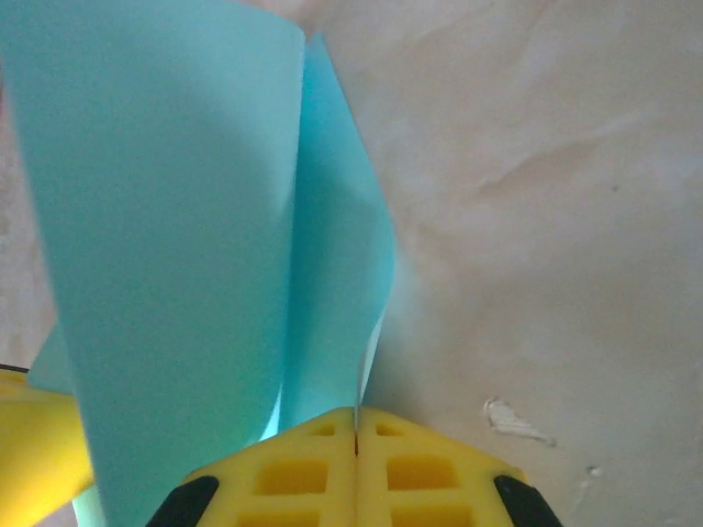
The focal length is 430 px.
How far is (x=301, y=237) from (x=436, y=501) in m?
0.070

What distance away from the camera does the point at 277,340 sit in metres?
0.108

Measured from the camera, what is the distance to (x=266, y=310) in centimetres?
10.3

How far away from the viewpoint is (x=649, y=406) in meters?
0.067

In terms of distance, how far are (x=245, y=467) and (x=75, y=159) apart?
0.059m

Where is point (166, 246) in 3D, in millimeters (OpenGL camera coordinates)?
(-37, 4, -86)

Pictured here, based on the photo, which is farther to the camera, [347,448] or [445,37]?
[445,37]

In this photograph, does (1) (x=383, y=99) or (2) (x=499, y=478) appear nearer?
(2) (x=499, y=478)

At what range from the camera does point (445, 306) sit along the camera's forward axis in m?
0.089

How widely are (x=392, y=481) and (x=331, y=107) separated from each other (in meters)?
0.086

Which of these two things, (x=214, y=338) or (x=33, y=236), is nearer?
(x=214, y=338)

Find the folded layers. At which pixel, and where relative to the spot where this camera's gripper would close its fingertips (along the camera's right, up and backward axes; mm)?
[166, 243], offset (-38, 40, 8)

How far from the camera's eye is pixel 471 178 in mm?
88

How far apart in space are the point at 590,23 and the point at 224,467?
9.9cm

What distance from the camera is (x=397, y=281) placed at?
0.097 meters

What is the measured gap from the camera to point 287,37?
0.102 meters

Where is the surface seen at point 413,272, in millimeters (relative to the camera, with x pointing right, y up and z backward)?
(13, -1, -94)

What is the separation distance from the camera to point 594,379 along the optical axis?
0.072m
